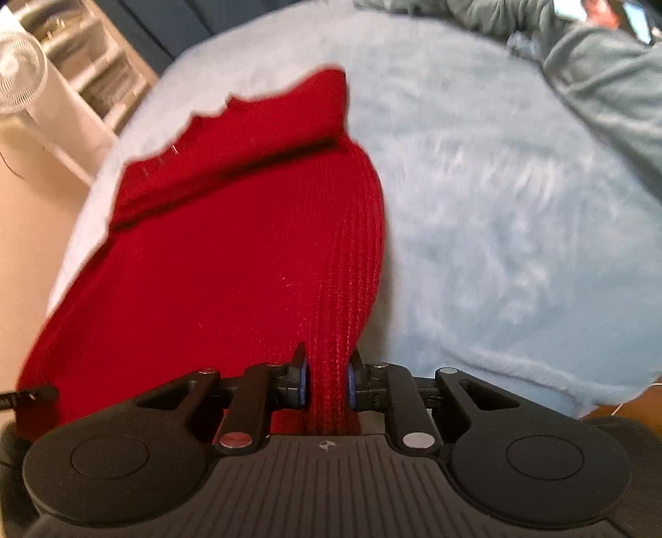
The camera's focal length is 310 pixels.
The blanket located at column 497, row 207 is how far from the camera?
Roughly 0.264 m
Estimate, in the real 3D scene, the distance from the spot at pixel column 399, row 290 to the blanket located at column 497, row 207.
Roughly 0.129 m
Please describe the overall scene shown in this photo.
A black two-jawed gripper is holding the edge of a red ribbed knit item that is spread over a bed-like surface with a soft, pale blue cover. Bunched grey-blue fabric lies at the upper right, and a white fan stands at the upper left near an open set of shelves.
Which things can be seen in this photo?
The photo shows a red knit item, a pale blue cover, bunched grey-blue fabric, a white fan, a set of shelves, part of a lit screen and black gripper jaws.
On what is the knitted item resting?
The knitted item is resting on a soft, pale blue cover.
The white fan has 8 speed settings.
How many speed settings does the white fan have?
The white fan has 8 speed settings.
